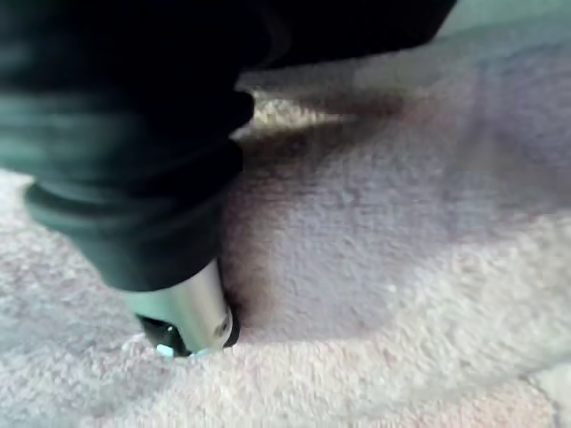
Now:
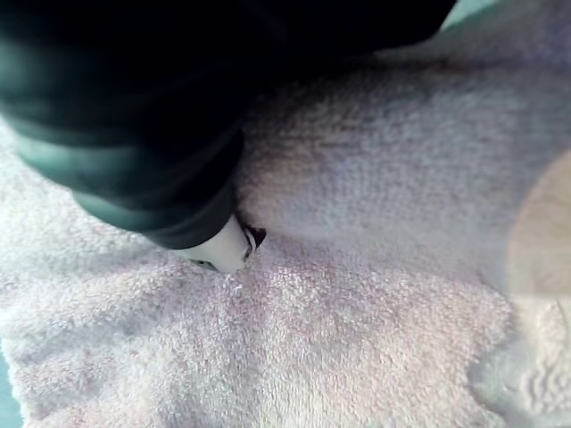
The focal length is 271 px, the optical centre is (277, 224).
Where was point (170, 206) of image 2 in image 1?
on the gripper
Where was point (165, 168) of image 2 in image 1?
on the gripper
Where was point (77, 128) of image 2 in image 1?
on the gripper
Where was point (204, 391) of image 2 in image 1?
out of view
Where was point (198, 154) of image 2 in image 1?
on the gripper
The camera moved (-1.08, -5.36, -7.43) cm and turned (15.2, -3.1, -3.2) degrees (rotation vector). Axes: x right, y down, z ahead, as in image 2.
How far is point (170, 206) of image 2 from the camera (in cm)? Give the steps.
Same point in image 1: it moves with the camera, so can't triangulate
Estimated depth ≈ 6.8 cm
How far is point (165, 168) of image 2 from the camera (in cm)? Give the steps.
Same point in image 1: it moves with the camera, so can't triangulate
Estimated depth ≈ 5.5 cm
